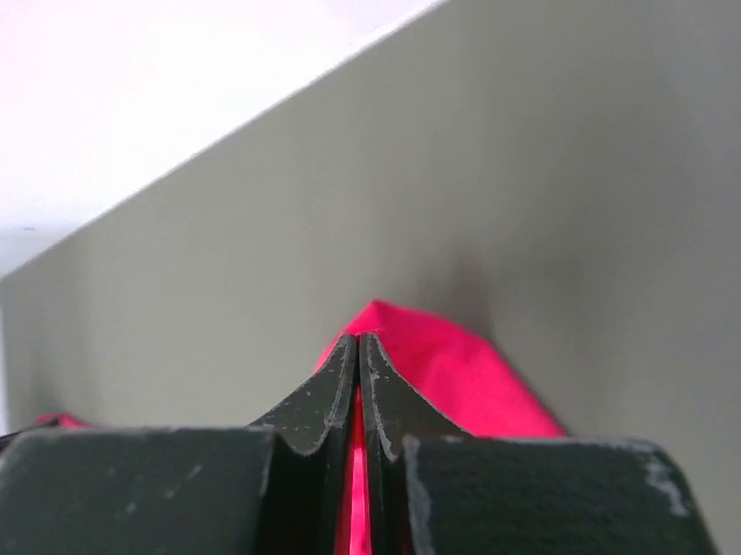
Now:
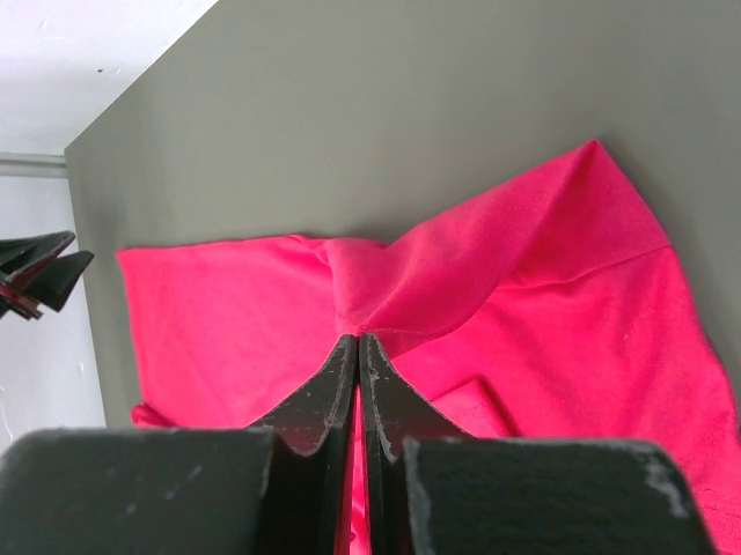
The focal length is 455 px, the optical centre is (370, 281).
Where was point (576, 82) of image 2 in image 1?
[581, 416]
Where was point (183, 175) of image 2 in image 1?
[111, 355]
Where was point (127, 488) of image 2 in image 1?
on the gripper
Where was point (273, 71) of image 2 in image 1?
[210, 274]
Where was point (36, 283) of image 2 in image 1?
out of view
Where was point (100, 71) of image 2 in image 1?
[23, 228]
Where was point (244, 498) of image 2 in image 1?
on the gripper
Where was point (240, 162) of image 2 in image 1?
[172, 364]
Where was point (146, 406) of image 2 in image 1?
out of view
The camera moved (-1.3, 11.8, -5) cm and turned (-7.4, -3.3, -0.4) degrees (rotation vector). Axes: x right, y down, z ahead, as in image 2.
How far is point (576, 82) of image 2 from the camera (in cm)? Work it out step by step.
In image 1: (581, 416)
Lens distortion: small
With the camera's turn undone = (581, 416) rotated by (7.4, 3.3, 0.4) degrees = (606, 359)
Parallax in y = 359 - 82 = 277 px
Pixels from centre = 359 - 281 = 78 px
Depth = (focal length * move down - pixels from centre * move ahead) / parallax = (455 * 11.8 - 78 * (-5)) / 277 = (5369 - (-390)) / 277 = 5759 / 277 = 20.8 cm
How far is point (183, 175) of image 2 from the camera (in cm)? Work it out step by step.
In image 1: (111, 355)
Lens distortion: small
With the camera's turn undone = (111, 355) rotated by (7.4, 3.3, 0.4) degrees = (147, 293)
Parallax in y = 293 - 175 = 118 px
Pixels from centre = 293 - 281 = 12 px
Depth = (focal length * move down - pixels from centre * move ahead) / parallax = (455 * 11.8 - 12 * (-5)) / 118 = (5369 - (-60)) / 118 = 5429 / 118 = 46.0 cm
